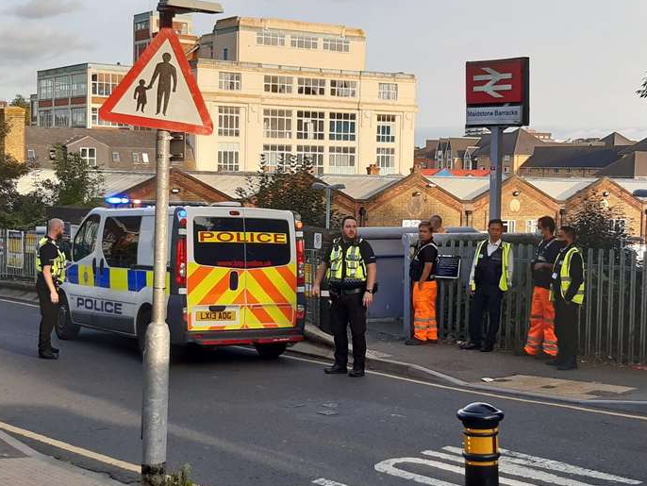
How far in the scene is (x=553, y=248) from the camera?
1390 cm

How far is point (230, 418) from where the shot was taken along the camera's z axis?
10316mm

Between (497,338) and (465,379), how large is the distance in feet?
8.69

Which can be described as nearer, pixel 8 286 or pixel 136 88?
pixel 136 88

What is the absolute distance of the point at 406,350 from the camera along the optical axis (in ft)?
49.0

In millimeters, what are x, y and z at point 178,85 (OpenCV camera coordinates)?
(-859, -935, 6782)

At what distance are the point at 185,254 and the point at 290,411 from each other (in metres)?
3.27

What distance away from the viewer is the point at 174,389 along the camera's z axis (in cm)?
1200

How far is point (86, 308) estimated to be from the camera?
52.1ft

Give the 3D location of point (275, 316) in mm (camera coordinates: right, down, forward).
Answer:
(-584, 898, 14106)

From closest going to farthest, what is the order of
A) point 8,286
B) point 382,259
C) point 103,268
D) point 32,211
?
point 103,268 → point 382,259 → point 8,286 → point 32,211

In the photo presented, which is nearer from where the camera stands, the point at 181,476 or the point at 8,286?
the point at 181,476

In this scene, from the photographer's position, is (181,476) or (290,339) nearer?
(181,476)

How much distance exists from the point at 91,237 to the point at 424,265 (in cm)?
456

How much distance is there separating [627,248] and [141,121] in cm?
912

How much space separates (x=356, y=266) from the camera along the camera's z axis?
42.5ft

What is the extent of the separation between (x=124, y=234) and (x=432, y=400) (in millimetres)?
5298

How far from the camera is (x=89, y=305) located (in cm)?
1578

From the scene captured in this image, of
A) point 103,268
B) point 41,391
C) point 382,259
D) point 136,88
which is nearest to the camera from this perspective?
point 136,88

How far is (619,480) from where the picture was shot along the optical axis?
797 cm

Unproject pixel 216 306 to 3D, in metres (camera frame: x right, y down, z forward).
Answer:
(-1.27, 0.74, 13.62)

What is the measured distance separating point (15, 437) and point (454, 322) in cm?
766

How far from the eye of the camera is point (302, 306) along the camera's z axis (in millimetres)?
14564
